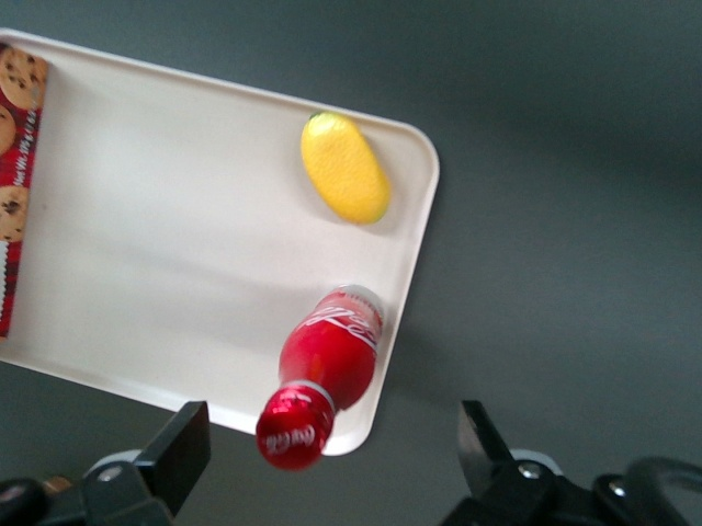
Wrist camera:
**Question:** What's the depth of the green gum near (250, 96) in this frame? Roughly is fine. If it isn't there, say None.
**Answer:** None

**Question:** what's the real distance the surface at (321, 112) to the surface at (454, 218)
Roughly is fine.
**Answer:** roughly 5 in

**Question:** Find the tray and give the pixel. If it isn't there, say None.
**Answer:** (163, 252)

